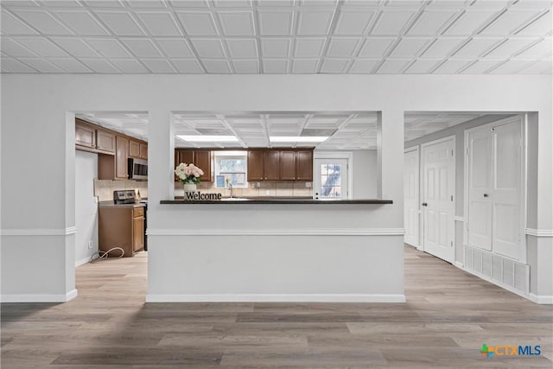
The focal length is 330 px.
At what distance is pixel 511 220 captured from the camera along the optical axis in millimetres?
3984

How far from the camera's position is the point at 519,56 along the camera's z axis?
2998 millimetres

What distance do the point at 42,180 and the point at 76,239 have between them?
6.64 ft

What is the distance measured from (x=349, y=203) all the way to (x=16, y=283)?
11.7ft

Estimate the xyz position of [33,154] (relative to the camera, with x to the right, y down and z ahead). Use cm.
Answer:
(-255, -32, 349)

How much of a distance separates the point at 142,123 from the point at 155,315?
10.4ft

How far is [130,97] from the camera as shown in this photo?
3502mm

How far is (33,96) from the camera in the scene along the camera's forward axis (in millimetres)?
3484

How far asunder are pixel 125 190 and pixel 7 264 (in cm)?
312

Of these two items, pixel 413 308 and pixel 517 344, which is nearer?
pixel 517 344

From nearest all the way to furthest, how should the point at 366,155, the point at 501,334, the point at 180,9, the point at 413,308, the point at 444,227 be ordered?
1. the point at 180,9
2. the point at 501,334
3. the point at 413,308
4. the point at 444,227
5. the point at 366,155

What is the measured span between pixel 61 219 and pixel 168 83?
5.95ft

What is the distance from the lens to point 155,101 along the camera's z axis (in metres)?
3.51

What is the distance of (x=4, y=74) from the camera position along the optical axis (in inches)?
136

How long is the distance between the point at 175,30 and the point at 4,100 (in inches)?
89.8

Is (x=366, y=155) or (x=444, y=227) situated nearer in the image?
(x=444, y=227)

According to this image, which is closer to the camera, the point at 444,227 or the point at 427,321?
the point at 427,321

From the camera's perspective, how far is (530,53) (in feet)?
9.59

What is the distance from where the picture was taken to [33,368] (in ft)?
7.36

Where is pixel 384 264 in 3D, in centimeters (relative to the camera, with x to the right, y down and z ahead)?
(114, 85, 352)

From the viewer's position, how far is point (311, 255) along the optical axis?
353 cm

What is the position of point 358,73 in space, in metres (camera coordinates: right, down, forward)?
(0.85, -1.16, 3.49)

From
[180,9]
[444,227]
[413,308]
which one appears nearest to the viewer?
[180,9]
